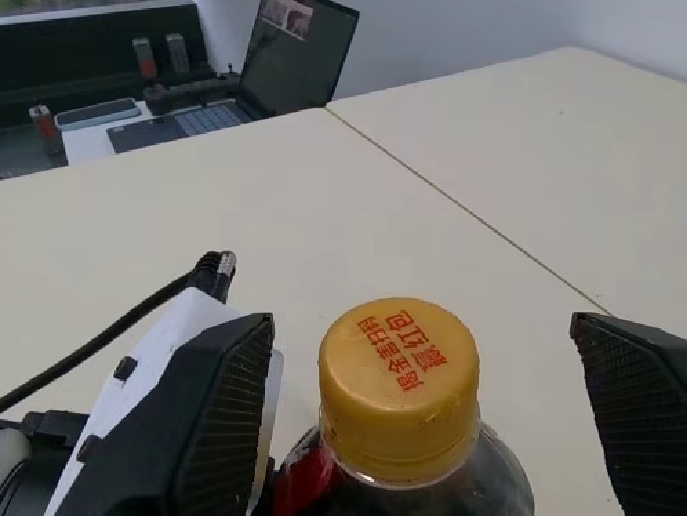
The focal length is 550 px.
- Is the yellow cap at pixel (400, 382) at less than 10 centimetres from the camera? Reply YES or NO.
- YES.
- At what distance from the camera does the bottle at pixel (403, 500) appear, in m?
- Approx. 0.098 metres.
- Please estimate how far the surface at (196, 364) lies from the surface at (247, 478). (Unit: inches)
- Approx. 0.8 inches.
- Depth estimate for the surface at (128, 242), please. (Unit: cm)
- Approx. 40.3 centimetres.
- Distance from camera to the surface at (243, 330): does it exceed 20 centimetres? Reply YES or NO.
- NO.
